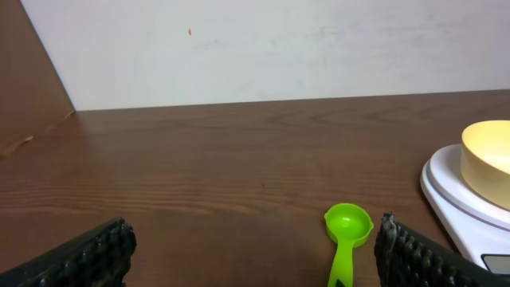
Which is nearer to the fingertips of the gripper, the pale-yellow bowl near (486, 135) or the white scale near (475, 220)? Answer in a sentence.

Given the pale-yellow bowl and the white scale, the closer one to the gripper is the white scale.

find the forward offset of the scoop near (349, 226) from the fingertips along the gripper's pointing direction
Answer in cm. A rough figure will do. Answer in a sentence.

Depth-wise, along the approach, the scoop near (349, 226) lies in front of the fingers by 14 centimetres.

You're trying to reach the scoop near (349, 226). Move left or right? Answer in a sentence.

To bring the tool in line with the scoop near (349, 226), nudge it right.

